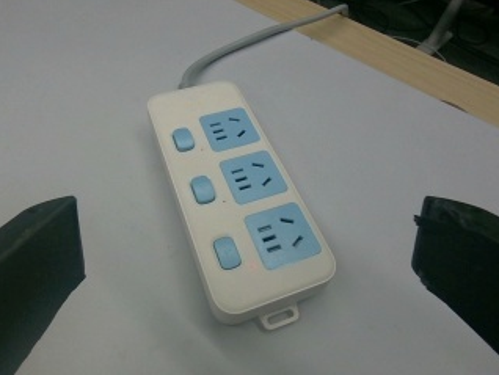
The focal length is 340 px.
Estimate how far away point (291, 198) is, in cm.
20.5
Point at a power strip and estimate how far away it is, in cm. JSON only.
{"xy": [264, 258], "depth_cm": 18.3}
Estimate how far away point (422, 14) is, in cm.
166.6
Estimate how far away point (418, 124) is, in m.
0.283
